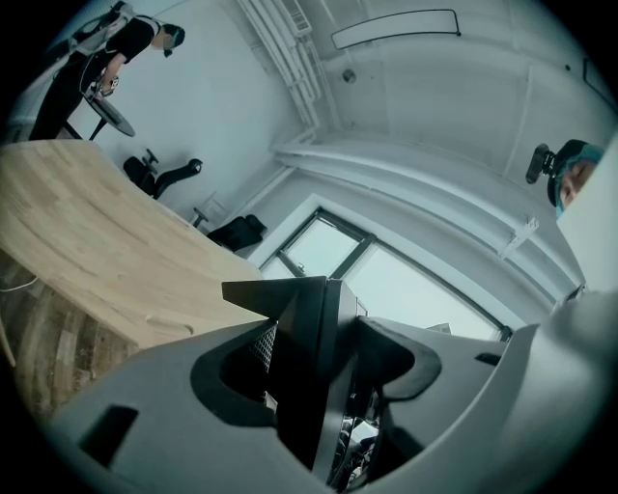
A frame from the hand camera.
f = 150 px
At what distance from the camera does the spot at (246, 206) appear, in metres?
2.060

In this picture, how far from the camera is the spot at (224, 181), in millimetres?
2029

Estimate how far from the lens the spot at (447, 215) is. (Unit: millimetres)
858

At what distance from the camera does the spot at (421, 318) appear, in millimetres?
1100

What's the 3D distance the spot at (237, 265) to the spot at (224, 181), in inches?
73.4

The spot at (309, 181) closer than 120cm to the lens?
no

